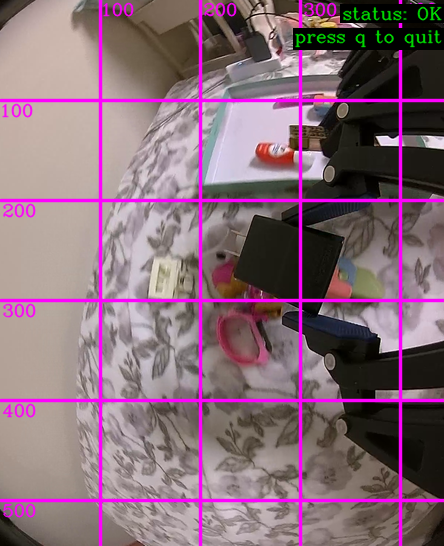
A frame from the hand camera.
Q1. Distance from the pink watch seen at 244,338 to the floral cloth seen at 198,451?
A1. approx. 17.3 cm

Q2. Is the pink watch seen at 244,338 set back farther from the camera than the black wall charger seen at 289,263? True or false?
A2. true

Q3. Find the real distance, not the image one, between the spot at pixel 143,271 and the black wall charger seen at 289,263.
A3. approx. 25.6 cm

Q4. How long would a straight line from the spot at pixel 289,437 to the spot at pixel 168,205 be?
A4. approx. 34.7 cm

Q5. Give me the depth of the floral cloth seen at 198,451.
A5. approx. 22.4 cm

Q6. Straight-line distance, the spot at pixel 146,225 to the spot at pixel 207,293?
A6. approx. 15.7 cm

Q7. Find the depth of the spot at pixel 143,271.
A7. approx. 31.6 cm

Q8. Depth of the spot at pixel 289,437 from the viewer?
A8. approx. 18.6 cm

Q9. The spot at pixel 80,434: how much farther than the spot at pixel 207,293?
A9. approx. 7.5 cm

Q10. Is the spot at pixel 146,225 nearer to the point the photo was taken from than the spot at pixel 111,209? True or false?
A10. true

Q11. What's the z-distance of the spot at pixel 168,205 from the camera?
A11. approx. 32.3 cm

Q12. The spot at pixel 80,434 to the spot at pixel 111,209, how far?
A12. approx. 51.9 cm

